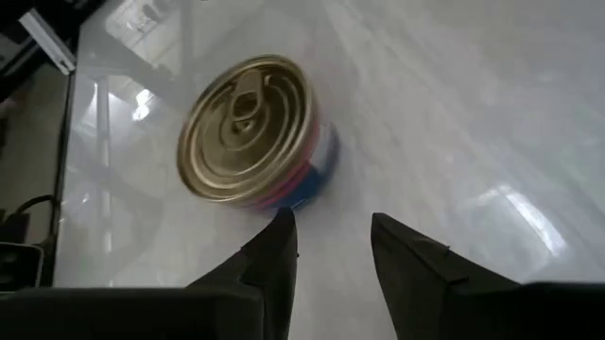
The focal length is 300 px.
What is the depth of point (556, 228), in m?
0.113
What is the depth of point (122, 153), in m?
0.283
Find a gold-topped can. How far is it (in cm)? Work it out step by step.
Position in the image: (259, 143)
Opposite edges: (182, 180), (316, 109)
Size in the image = √((316 - 182)² + (180 - 109)²) = 152 px
True size ≈ 7.8 cm
Depth = focal length · true size / size in the image = 300 · 7.8 / 152 = 15.4 cm
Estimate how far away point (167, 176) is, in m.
0.238
